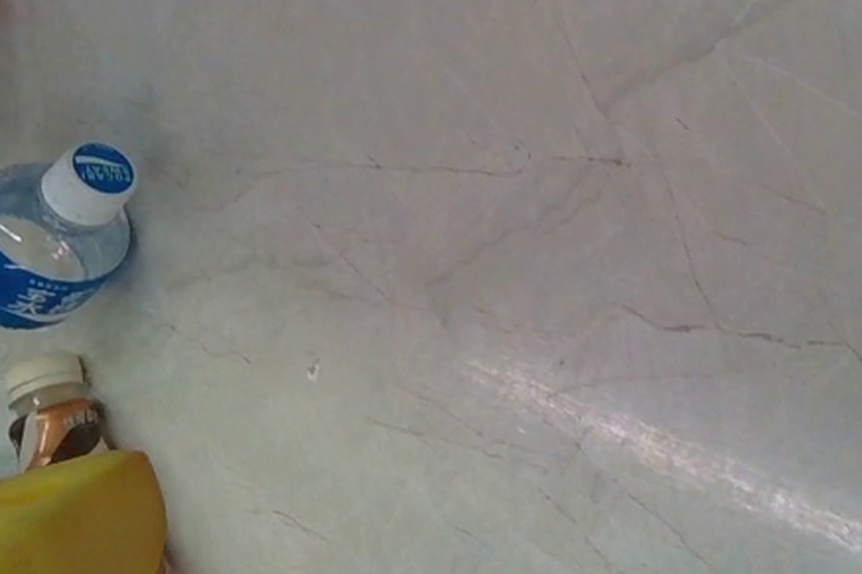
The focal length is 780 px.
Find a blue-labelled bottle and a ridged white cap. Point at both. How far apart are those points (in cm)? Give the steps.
Blue-labelled bottle: pixel (36, 243), depth ≈ 31.3 cm
Ridged white cap: pixel (89, 184), depth ≈ 30.8 cm
Difference across the image ≈ 3.5 cm
Depth difference = 31.3 − 30.8 = 0.5 cm
Total distance = √(difference across the image² + depth difference²) = √(3.5² + 0.5²) = 3.5 cm
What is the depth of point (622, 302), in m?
0.243
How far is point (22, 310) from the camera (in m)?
0.330
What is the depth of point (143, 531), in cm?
9.0
